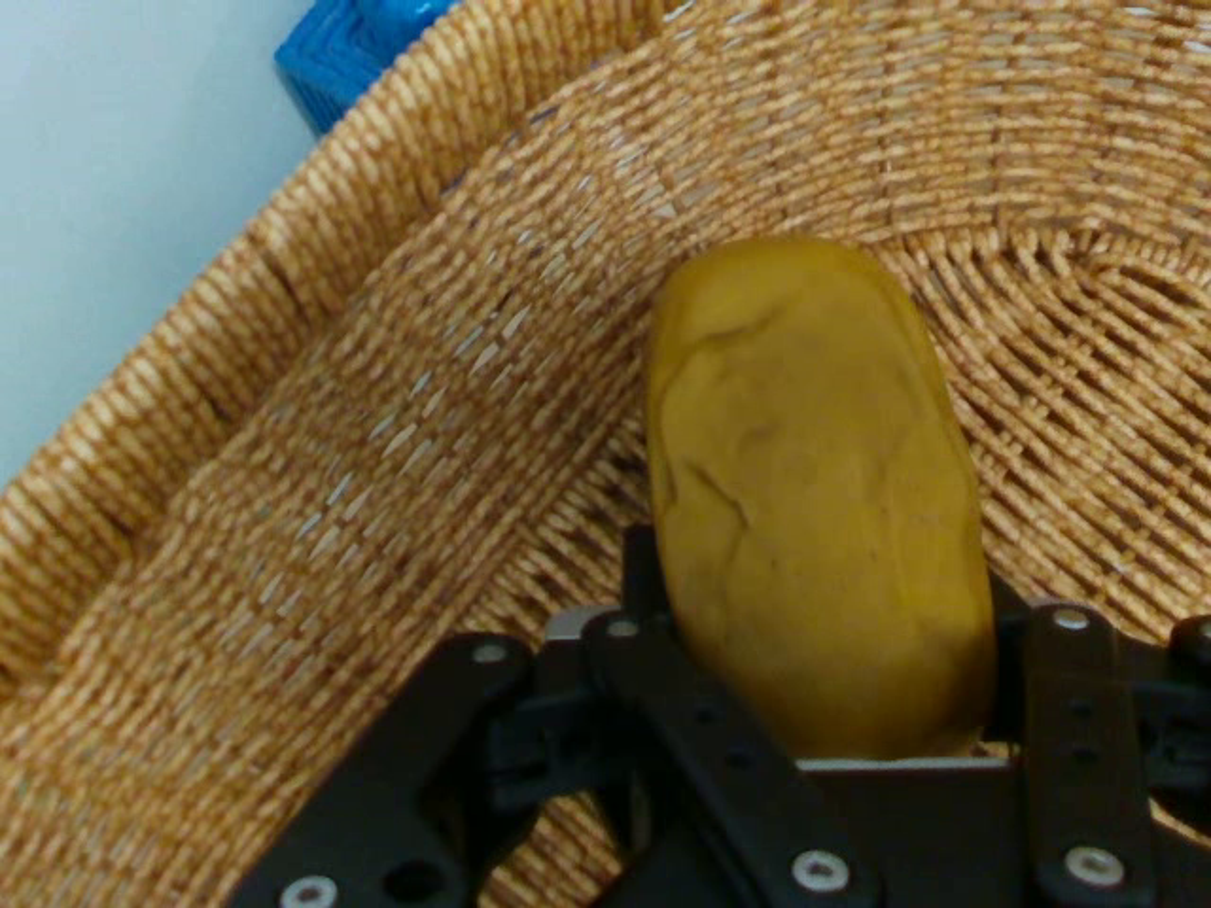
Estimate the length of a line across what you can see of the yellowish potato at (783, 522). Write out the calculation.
Physical span ≈ 4.7 cm
Edges: (660, 565), (972, 458)
Span in the image = √((972 - 660)² + (565 - 458)²) = 330 px
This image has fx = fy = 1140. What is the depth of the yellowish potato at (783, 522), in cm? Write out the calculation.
Distance from the camera = focal length · physical span / span in the image = 1140 · 4.7 / 330 = 16.2 cm
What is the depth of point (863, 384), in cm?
16.5
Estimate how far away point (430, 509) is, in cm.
21.3
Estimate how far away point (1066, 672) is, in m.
0.130
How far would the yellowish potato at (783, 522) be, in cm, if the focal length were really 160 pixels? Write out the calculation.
Distance from the camera = focal length · physical span / span in the image = 160 · 4.7 / 330 = 2.3 cm
